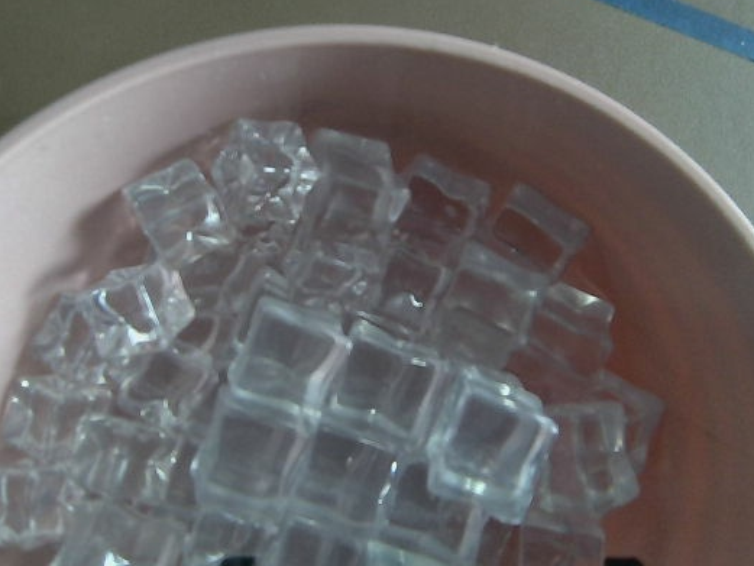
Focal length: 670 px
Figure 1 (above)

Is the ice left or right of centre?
left

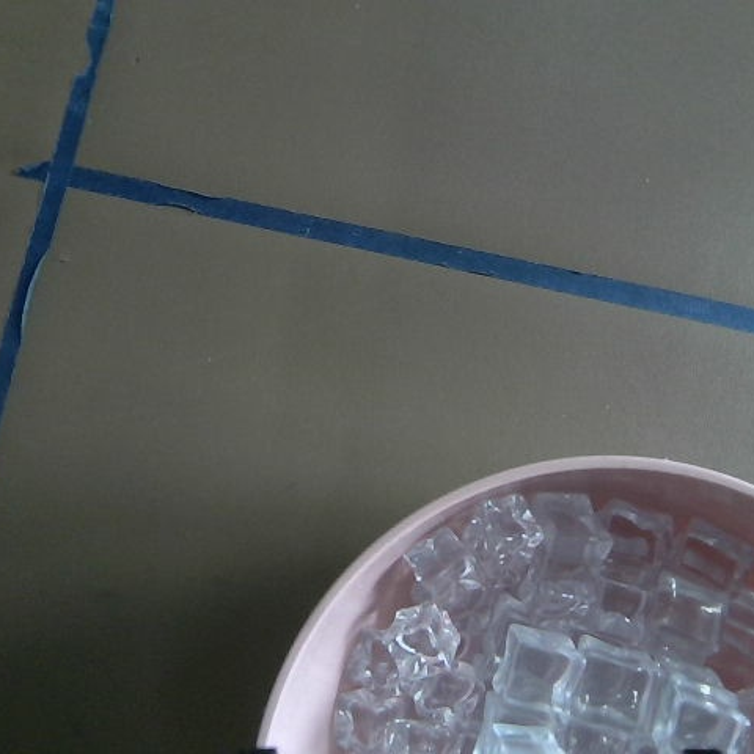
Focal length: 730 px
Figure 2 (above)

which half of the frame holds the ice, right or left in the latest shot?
right

